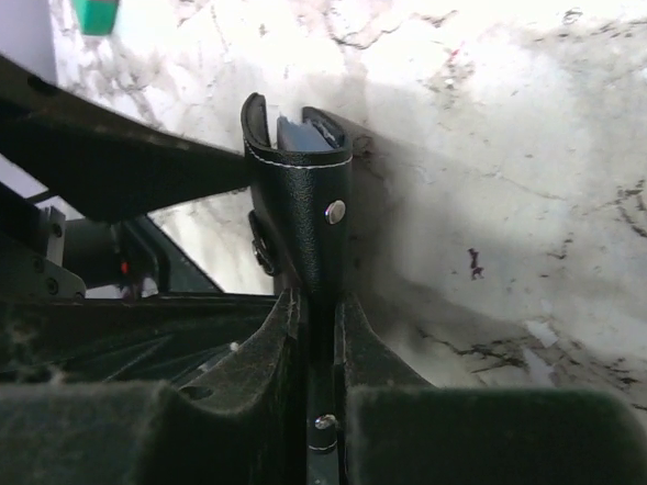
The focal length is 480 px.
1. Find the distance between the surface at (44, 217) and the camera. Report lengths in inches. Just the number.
7.5
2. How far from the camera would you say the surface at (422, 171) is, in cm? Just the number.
14.8
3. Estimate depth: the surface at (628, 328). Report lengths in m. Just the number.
0.107
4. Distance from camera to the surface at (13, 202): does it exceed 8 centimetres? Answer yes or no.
yes
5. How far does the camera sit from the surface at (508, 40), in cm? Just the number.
11.8
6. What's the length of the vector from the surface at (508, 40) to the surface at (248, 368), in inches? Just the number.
4.0
